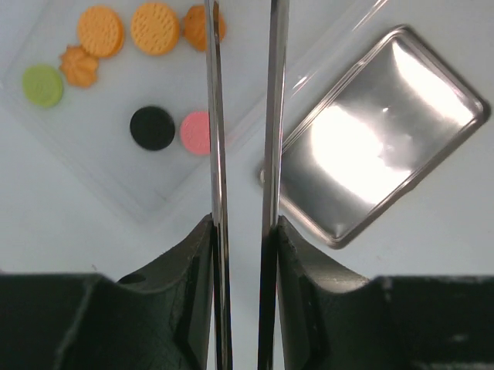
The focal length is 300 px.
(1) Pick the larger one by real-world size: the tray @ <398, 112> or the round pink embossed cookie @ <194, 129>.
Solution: tray
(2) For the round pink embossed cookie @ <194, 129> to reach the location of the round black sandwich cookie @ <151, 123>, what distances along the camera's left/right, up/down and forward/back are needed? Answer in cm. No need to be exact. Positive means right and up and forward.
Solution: (-4, 1, 0)
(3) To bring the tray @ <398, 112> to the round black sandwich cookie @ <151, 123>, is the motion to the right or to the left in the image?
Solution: left
